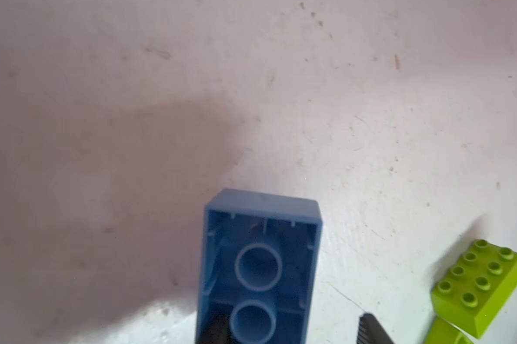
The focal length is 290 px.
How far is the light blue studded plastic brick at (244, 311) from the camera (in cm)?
8.4
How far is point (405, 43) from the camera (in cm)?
16.1
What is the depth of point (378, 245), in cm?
17.1
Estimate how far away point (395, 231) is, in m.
0.177
